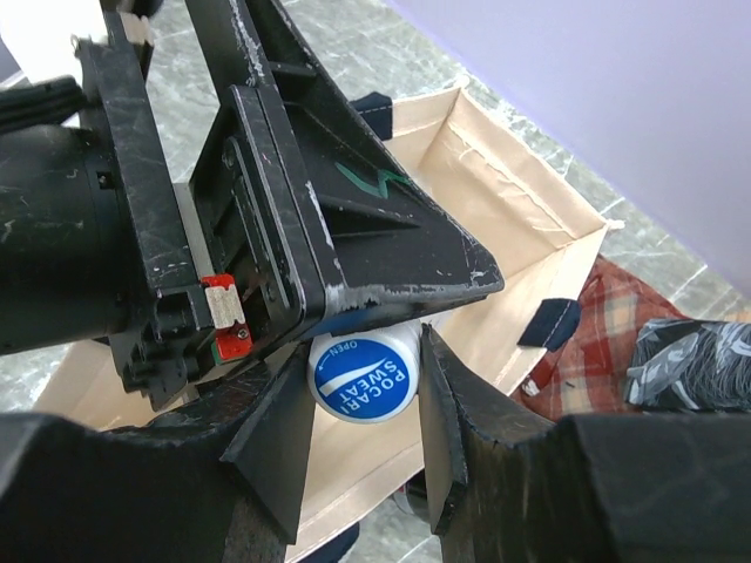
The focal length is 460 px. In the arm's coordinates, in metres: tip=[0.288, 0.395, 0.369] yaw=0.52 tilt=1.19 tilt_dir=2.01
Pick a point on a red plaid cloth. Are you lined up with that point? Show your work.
Red plaid cloth: at (580, 378)
Going straight down, the gripper lands at: (368, 336)
Offset right in the image ≈ 0.292 m
Offset up in the image ≈ 0.023 m (as if seen from straight overhead; perspective puts the point's pixel below the landing spot)
Image right, in the arm's axes = (cos(yaw), sin(yaw)) = (cos(0.52), sin(0.52)) = (0.868, 0.497)
Image up, in the arm's axes = (-sin(yaw), cos(yaw)) = (-0.497, 0.868)
Move = offset right × image right + offset up × image up = 0.292 × (0.868, 0.497) + 0.023 × (-0.497, 0.868) = (0.242, 0.165) m
Target = tip + move = (0.288, 0.395) + (0.242, 0.165) = (0.530, 0.560) m
Distance to move = √(0.242² + 0.165²) = 0.293 m
Lined up (within 0.02 m)? 0.293 ≥ 0.02, so no
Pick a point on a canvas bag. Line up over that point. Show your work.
Canvas bag: at (541, 229)
Going straight down, the gripper lands at: (368, 336)
Offset right in the image ≈ 0.144 m
Offset up in the image ≈ 0.107 m
Image right, in the arm's axes = (cos(yaw), sin(yaw)) = (cos(0.52), sin(0.52)) = (0.868, 0.497)
Image up, in the arm's axes = (-sin(yaw), cos(yaw)) = (-0.497, 0.868)
Move = offset right × image right + offset up × image up = 0.144 × (0.868, 0.497) + 0.107 × (-0.497, 0.868) = (0.072, 0.164) m
Target = tip + move = (0.288, 0.395) + (0.072, 0.164) = (0.360, 0.559) m
Distance to move = √(0.072² + 0.164²) = 0.179 m
Lined up to begin with (within 0.02 m)? 0.179 ≥ 0.02, so no
